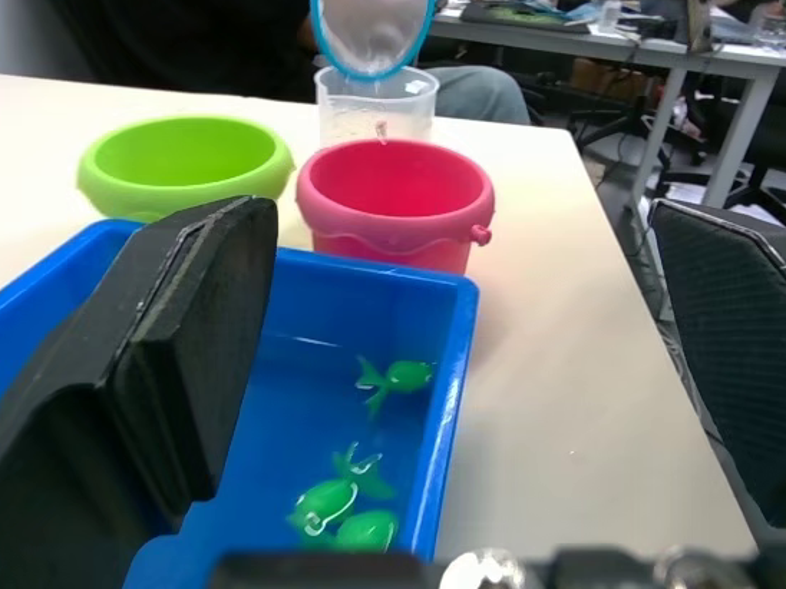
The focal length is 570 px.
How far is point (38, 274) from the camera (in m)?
0.25
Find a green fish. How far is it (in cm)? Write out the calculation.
Position in the image: (363, 473)
Edges: (356, 484), (379, 454)
Size in pixels = sqrt((379 - 356)^2 + (484 - 454)^2) = 38 px
Physical size ≈ 1.6 cm
Distance = focal length * physical size / size in pixels = 570 * 1.6 / 38 = 24.0 cm
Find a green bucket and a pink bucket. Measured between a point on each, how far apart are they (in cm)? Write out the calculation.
Green bucket: pixel (152, 169), depth ≈ 36.9 cm
Pink bucket: pixel (408, 202), depth ≈ 37.7 cm
Gap in the image plane ≈ 16.9 cm
Depth gap = 37.7 - 36.9 = 0.8 cm
Straight-line distance = sqrt(gap in the image plane^2 + depth gap^2) = sqrt(16.9^2 + 0.8^2) = 16.9 cm
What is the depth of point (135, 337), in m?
0.06
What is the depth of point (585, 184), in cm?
55.4
